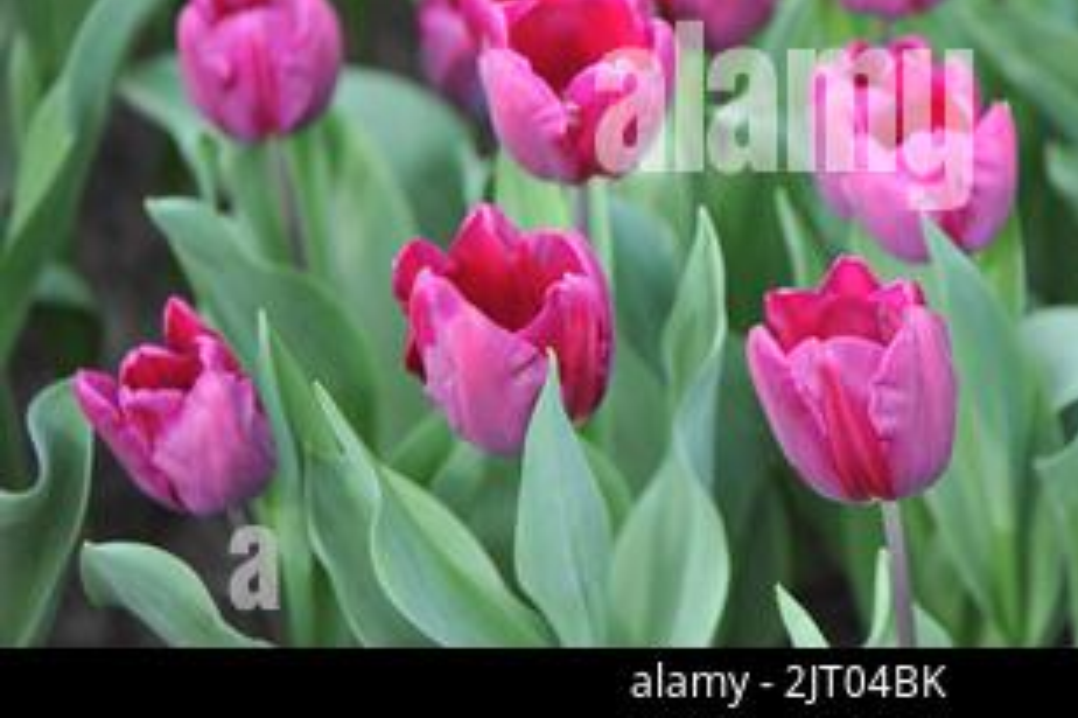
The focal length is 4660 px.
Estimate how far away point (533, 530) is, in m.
1.30
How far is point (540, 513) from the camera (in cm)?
129.1
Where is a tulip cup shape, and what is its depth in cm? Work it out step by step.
Position in the image: (505, 327)
Endpoints: (467, 218), (523, 443)
Apparent size = √((523 - 467)² + (443 - 218)²) = 232 px
True size ≈ 6.2 cm
Distance = focal length · true size / apparent size = 4660 · 6.2 / 232 = 124.5 cm
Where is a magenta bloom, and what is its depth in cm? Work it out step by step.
Position in the image: (859, 383)
Endpoints: (820, 285), (901, 499)
Apparent size = √((901 - 820)² + (499 - 285)²) = 229 px
True size ≈ 5.9 cm
Distance = focal length · true size / apparent size = 4660 · 5.9 / 229 = 120.1 cm
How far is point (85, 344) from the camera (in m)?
1.62
